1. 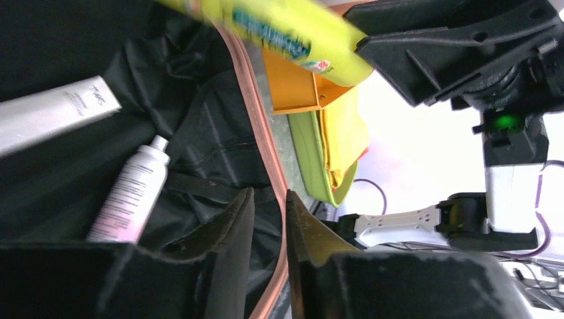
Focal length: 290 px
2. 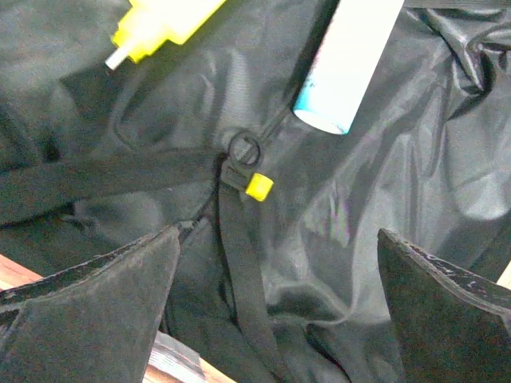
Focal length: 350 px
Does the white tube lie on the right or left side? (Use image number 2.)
right
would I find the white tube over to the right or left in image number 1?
left
